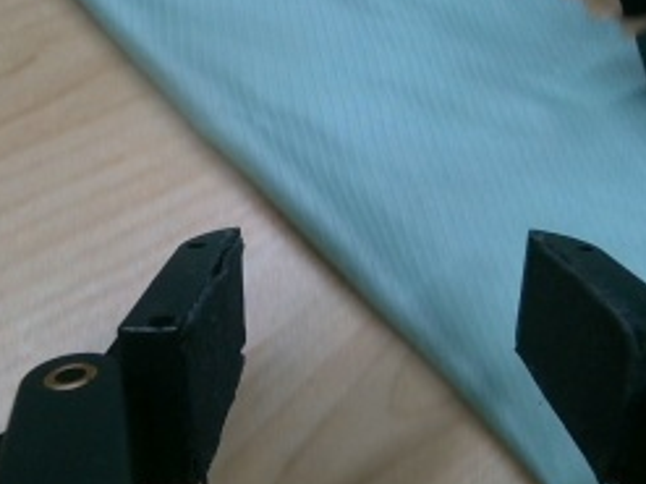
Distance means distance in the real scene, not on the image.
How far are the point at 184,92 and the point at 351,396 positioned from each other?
9.0 cm

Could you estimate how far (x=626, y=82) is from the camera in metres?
0.166

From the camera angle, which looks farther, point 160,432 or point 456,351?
point 456,351

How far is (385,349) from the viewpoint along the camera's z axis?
0.120 metres

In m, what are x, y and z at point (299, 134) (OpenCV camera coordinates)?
(-0.006, -0.028, 0.147)

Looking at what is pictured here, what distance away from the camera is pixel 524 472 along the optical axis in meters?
0.111

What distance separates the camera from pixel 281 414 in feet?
0.367

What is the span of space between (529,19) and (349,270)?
0.108 meters

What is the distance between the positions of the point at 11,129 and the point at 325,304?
89mm

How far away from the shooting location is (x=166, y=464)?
72 mm

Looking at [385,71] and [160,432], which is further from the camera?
[385,71]

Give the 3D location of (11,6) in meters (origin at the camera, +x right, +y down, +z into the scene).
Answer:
(-0.089, -0.067, 0.161)

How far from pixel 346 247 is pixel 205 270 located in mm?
53

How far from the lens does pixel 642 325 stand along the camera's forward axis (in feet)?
0.220

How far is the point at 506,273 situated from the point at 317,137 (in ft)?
0.189

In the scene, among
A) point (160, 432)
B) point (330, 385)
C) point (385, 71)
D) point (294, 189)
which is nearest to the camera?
point (160, 432)

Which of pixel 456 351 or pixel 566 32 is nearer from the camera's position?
pixel 456 351

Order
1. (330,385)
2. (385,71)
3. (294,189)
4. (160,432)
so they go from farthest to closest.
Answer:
(385,71) > (294,189) > (330,385) > (160,432)

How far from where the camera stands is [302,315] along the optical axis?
0.123m

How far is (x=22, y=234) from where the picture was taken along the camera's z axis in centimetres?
12.6

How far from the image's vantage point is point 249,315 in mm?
122

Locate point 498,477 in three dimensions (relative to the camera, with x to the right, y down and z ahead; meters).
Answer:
(0.034, 0.046, 0.110)

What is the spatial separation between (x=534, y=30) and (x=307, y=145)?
0.282ft
